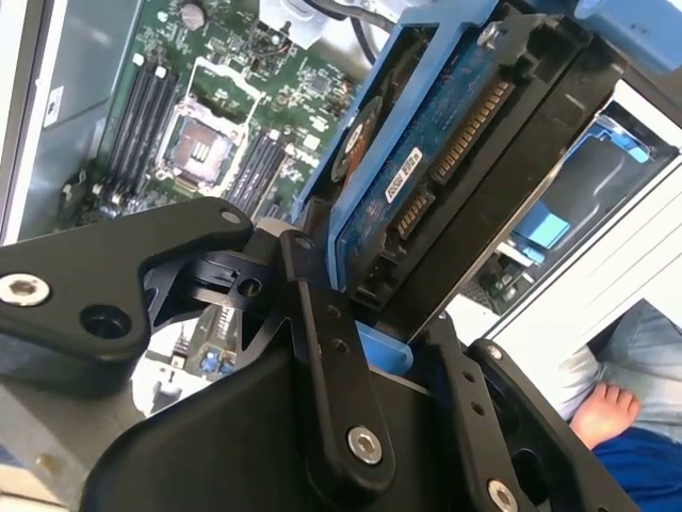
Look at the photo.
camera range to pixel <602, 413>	0.89 m
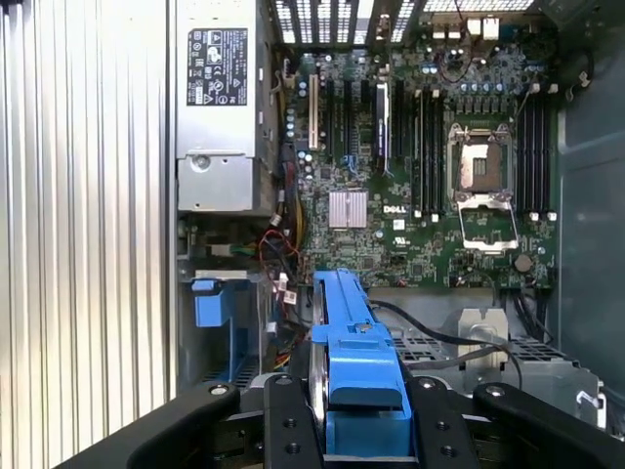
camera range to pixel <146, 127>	0.49 m
